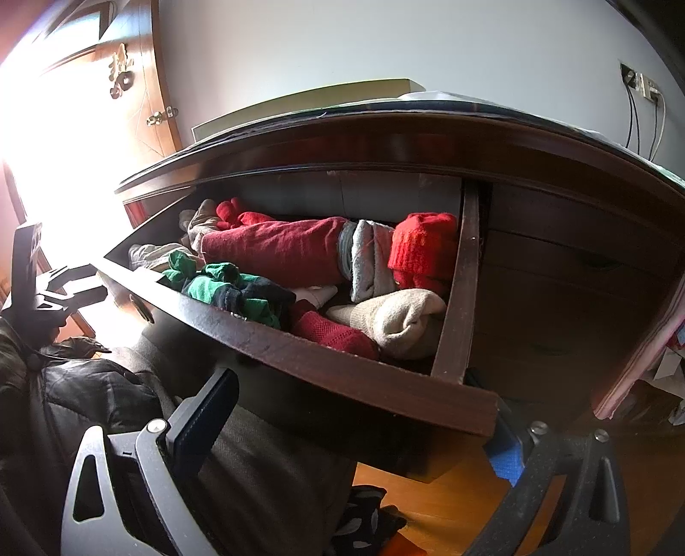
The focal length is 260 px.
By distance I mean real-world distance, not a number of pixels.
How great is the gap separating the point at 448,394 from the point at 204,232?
0.313m

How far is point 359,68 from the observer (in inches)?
21.77

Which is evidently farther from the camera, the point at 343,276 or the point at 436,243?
the point at 343,276

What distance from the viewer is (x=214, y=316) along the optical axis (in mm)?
108

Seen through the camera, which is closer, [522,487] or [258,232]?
[522,487]

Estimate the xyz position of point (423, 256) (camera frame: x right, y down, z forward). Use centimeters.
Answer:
(5.3, -2.7, 17.8)

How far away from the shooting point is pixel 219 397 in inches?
3.46

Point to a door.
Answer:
(137, 94)

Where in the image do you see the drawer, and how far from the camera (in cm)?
[342,364], 8.7 cm

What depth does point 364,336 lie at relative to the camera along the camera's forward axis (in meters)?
0.169

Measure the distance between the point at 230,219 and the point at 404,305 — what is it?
258mm

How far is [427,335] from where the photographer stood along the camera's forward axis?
6.35 inches

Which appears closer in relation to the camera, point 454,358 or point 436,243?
point 454,358

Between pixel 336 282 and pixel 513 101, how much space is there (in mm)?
673

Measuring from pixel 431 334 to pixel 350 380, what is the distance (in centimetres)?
9.5

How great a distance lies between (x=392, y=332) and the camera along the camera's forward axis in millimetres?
161

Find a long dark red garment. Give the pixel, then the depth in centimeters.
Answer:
(278, 248), 22.2 centimeters

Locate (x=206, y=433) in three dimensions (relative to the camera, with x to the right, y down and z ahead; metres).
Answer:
(-0.049, 0.048, 0.074)

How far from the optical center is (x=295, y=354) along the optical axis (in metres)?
0.092

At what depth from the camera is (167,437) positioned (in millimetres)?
59
